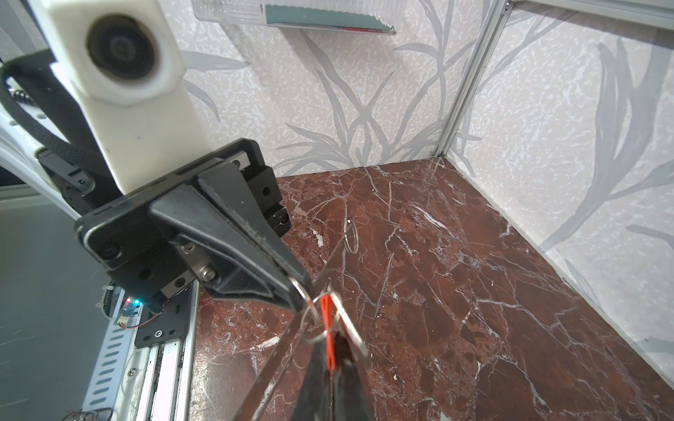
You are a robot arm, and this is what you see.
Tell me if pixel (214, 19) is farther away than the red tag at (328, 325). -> Yes.
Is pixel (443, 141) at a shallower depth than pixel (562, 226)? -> No.
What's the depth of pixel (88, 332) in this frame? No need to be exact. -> About 37 cm.
